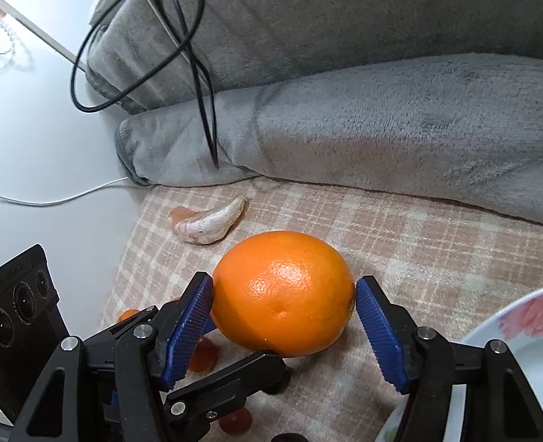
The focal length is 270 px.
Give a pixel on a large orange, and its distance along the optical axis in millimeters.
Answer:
[283, 292], 106 millimeters

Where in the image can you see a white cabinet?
[18,144]

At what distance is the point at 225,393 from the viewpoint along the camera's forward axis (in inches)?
3.59

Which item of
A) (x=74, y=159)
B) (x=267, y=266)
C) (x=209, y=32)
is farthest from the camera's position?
(x=74, y=159)

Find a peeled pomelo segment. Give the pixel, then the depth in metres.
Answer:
[210,222], 0.231 metres

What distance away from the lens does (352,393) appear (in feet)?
0.431

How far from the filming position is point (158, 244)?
309mm

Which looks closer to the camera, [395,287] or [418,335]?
[418,335]

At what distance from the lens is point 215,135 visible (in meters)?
0.226

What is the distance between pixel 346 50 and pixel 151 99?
0.856 feet

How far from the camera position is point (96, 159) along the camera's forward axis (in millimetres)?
335

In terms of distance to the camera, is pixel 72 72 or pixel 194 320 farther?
pixel 72 72

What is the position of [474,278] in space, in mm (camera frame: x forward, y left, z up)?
(117, -114, -34)

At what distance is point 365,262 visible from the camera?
16.1 centimetres

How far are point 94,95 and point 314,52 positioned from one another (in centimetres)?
34.3

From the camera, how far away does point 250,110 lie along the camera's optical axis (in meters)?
0.186

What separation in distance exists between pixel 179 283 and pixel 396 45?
0.271 m

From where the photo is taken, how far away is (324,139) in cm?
15.3

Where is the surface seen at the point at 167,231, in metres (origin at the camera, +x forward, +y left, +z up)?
(0.308, 0.127, -0.013)

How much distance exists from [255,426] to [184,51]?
299mm
